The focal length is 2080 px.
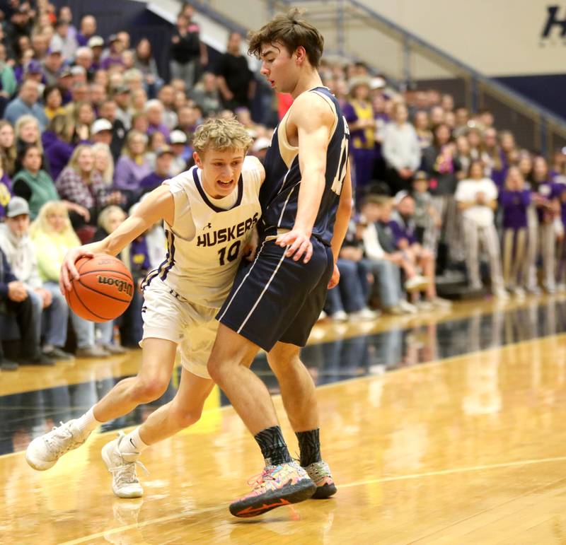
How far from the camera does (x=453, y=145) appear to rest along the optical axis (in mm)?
31547

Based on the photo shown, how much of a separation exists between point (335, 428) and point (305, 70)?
141 inches

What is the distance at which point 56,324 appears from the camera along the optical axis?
17.7m

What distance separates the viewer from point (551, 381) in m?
14.8

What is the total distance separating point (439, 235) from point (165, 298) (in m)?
22.3

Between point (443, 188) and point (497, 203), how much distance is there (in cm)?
189

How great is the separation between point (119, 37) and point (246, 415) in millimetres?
20059

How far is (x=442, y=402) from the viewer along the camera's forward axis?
13242 mm

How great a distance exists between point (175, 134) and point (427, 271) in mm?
5324

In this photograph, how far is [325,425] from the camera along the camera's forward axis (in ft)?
39.0

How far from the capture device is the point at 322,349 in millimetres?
18812

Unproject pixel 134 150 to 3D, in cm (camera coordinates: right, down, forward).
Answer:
(-157, -129, 2205)

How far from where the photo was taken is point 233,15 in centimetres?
3644

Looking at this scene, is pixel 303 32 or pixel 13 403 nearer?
pixel 303 32

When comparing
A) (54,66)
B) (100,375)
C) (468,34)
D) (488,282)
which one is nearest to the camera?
(100,375)

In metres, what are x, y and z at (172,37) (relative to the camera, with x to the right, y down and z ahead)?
(-1.67, -3.57, 31.62)

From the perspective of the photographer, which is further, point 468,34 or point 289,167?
point 468,34

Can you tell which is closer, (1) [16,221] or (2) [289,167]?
(2) [289,167]

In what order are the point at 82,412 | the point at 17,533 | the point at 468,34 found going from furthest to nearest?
the point at 468,34
the point at 82,412
the point at 17,533

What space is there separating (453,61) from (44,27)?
16249 mm

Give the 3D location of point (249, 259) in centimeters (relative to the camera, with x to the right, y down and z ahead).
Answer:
(-14, -5, 863)

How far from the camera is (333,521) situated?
793 cm

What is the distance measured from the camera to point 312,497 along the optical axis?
29.0ft
